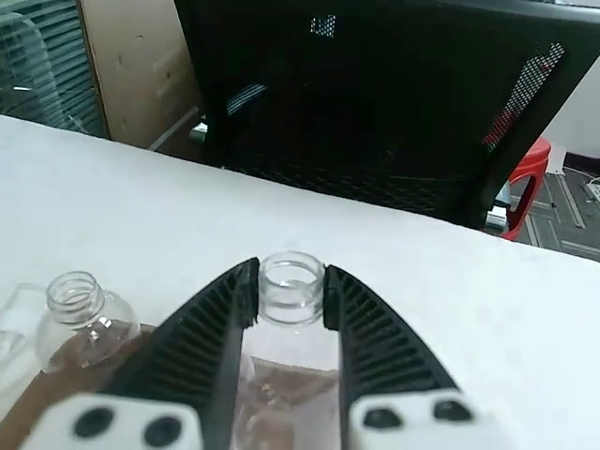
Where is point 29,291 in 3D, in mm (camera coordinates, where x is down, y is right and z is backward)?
(47, -202, -306)

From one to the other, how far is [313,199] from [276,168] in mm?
221

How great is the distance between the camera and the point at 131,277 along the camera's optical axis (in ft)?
1.08

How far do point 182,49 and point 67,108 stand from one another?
0.43 meters

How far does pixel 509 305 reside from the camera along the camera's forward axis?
347 mm

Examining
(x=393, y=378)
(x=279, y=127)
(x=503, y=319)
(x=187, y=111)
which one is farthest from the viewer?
(x=187, y=111)

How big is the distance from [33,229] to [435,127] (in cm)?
43.2

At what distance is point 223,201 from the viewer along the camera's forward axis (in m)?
0.42

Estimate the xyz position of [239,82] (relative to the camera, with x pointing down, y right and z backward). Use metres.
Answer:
(-0.187, -0.092, -0.552)

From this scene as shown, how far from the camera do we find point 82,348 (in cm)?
17.3

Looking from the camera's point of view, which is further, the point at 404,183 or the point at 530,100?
the point at 404,183

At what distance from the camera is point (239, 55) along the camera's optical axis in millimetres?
521

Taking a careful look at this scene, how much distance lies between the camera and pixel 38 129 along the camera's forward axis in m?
0.48

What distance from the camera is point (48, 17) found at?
96.4cm

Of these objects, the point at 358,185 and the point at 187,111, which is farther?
the point at 187,111

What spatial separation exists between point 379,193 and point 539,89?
244 mm

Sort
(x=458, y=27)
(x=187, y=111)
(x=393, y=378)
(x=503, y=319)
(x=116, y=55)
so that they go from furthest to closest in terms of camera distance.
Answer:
1. (x=187, y=111)
2. (x=116, y=55)
3. (x=458, y=27)
4. (x=503, y=319)
5. (x=393, y=378)

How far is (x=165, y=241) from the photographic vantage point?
363mm

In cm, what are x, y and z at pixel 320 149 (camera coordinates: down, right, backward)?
(-10.6, 1.5, -58.9)

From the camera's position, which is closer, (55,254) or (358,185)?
(55,254)

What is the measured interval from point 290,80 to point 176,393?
484mm

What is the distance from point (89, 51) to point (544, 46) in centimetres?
99.5

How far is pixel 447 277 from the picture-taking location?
365mm
